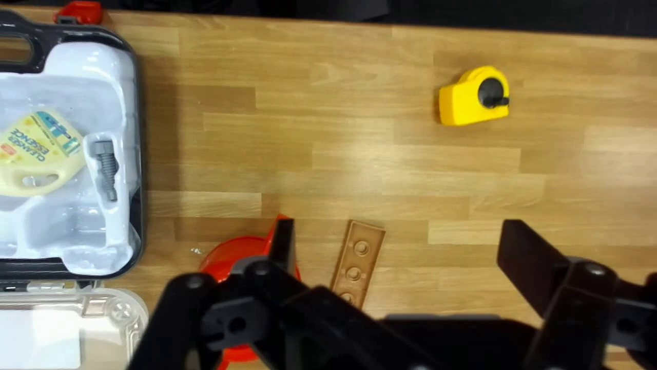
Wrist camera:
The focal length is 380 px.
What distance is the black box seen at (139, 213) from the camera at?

35.6 centimetres.

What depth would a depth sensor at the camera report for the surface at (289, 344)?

9.7 centimetres.

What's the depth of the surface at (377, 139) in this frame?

40.7 centimetres.

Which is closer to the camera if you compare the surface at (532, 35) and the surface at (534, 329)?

The surface at (534, 329).

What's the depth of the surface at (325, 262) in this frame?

42.4 centimetres.

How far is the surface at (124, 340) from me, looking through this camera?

41.6 centimetres.

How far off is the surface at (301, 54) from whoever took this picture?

38.7 centimetres.

